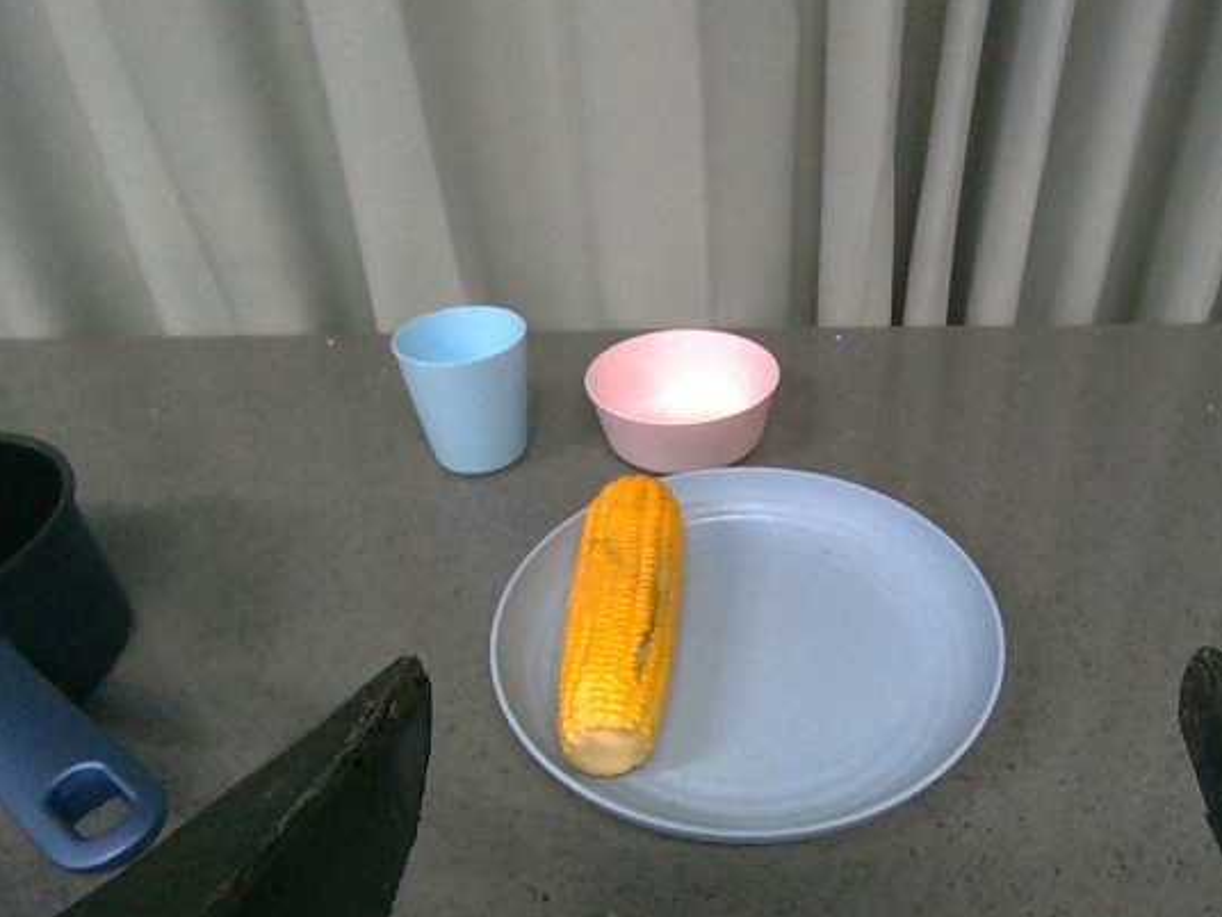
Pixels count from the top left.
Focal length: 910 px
If the image is split into two equal columns numbered 0 and 1 from the right, which holds the plate at x=842, y=646, column 0 or column 1? -> Column 0.
Does dragging the plate at x=842, y=646 rightward take it away from the middle of the image? -> Yes.
